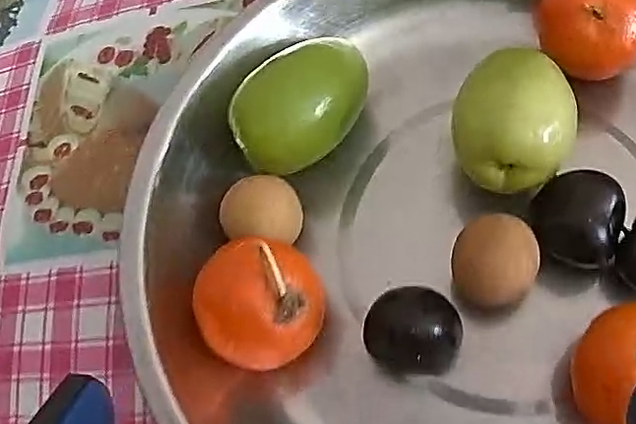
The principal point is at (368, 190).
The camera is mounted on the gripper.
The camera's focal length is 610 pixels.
What would the coordinates of the tangerine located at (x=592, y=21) be in the camera's reference frame (x right, y down, z forward), in centimetres? (7.5, -6.2, 18.6)
With the camera at the origin and axes x right, y down, z forward, what are the coordinates of the dark plum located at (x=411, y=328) in centimetres? (1.1, 3.2, 15.8)
